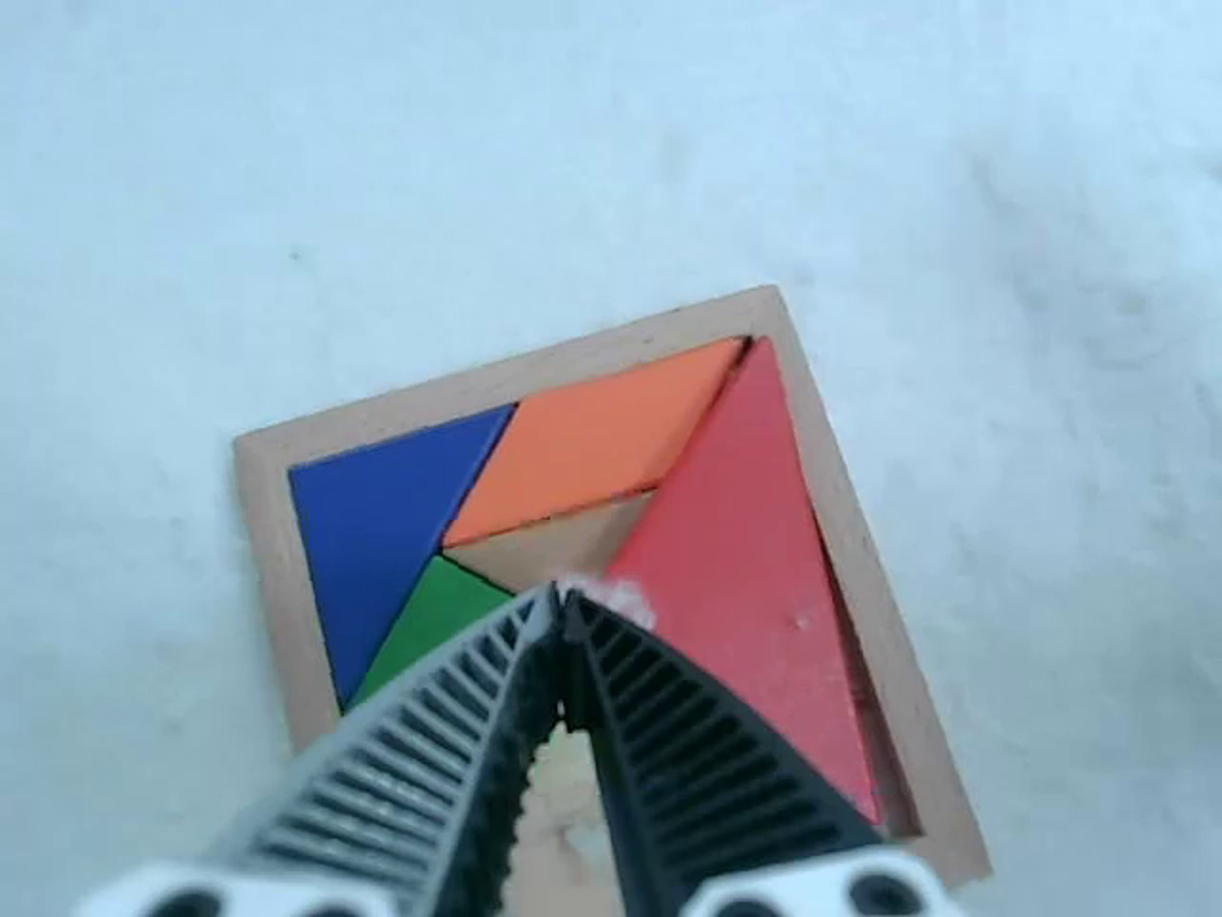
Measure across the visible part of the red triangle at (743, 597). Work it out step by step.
True size ≈ 3.2 cm
Edge pixels: (657, 619), (826, 578)
Size in the image = sqrt((826 - 657)^2 + (619 - 578)^2) = 174 px
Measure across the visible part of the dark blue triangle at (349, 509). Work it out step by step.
True size ≈ 3.1 cm
Edge pixels: (288, 474), (430, 556)
Size in the image = sqrt((430 - 288)^2 + (556 - 474)^2) = 164 px
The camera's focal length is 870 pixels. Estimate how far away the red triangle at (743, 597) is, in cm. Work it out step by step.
Distance = focal length * true size / size in the image = 870 * 3.2 / 174 = 16.0 cm
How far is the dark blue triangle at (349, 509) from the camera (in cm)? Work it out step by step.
Distance = focal length * true size / size in the image = 870 * 3.1 / 164 = 16.4 cm
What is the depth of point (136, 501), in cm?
16.9
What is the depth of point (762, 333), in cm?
17.2
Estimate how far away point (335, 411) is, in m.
0.17
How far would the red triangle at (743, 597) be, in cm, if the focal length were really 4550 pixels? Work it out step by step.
Distance = focal length * true size / size in the image = 4550 * 3.2 / 174 = 83.7 cm
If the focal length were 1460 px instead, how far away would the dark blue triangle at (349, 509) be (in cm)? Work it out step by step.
Distance = focal length * true size / size in the image = 1460 * 3.1 / 164 = 27.6 cm
